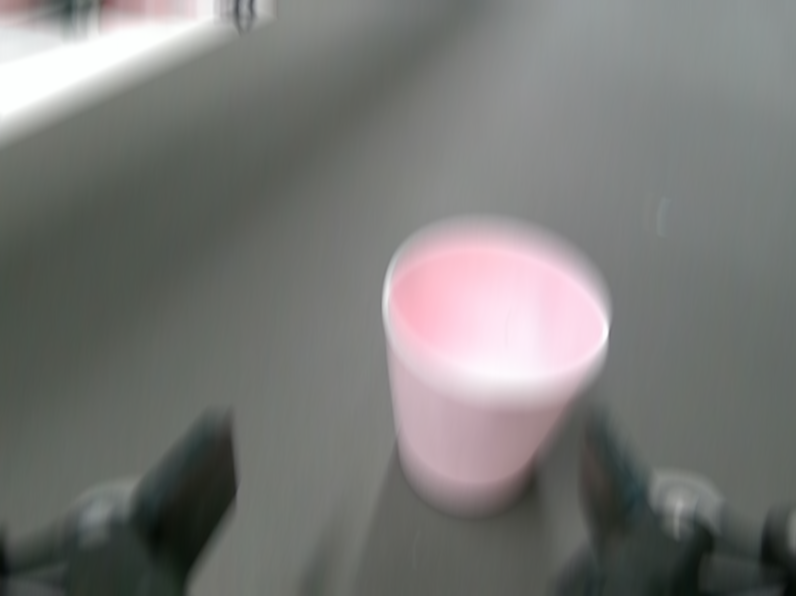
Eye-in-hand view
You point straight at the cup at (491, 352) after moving 3 centimeters to the right and 1 centimeter up.
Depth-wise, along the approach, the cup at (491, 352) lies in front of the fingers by 8 centimeters.
